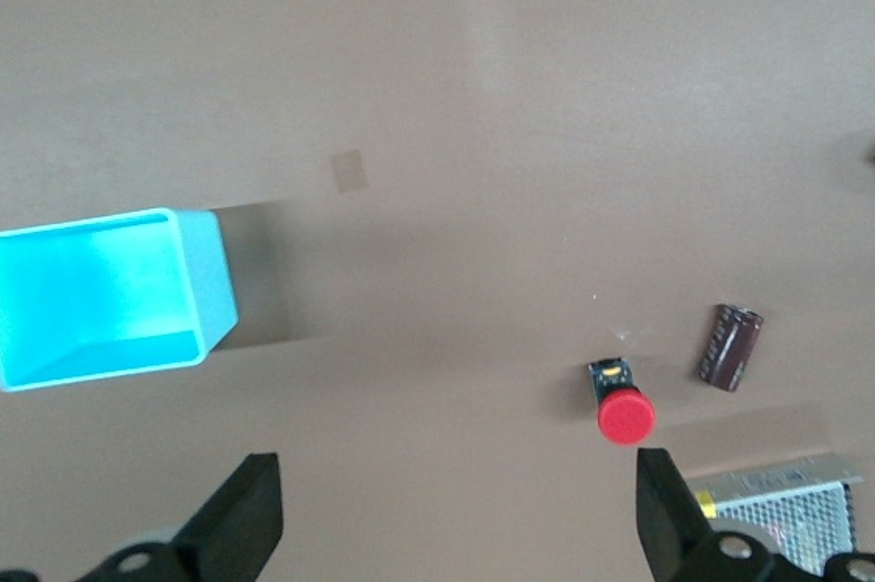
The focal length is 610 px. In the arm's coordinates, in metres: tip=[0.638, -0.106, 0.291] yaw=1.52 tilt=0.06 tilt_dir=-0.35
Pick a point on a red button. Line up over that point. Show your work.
Red button: at (625, 410)
Spot straight below the gripper: (494, 260)
Error right in the picture ~ 0.088 m
Error up in the picture ~ -0.091 m
Picture right, in the arm's axes = (cos(yaw), sin(yaw)) = (cos(1.52), sin(1.52)) = (0.051, 0.999)
Picture up, in the arm's axes = (-sin(yaw), cos(yaw)) = (-0.999, 0.051)
Move = error right * picture right + error up * picture up = 0.088 * (0.051, 0.999) + (-0.091) * (-0.999, 0.051) = (0.095, 0.083) m
Goal = tip + move = (0.638, -0.106) + (0.095, 0.083) = (0.733, -0.023) m
Length of the move = sqrt(0.095**2 + 0.083**2) = 0.126 m
Already lined up (within 0.02 m)? 0.126 >= 0.02, so no
